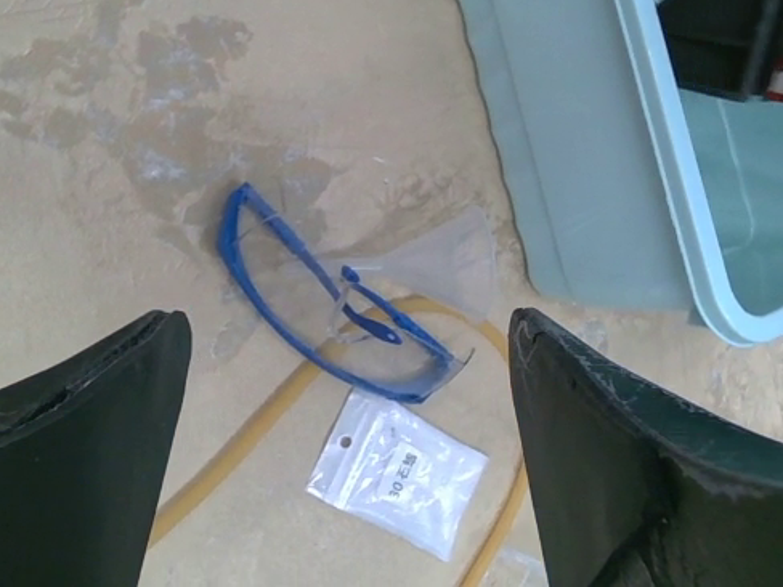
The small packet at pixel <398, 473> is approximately 5.6 centimetres in width.
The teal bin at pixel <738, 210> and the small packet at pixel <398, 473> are 29.9 centimetres apart.
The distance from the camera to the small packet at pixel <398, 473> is 35.9 centimetres.
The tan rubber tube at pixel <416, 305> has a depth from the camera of 38.4 centimetres.
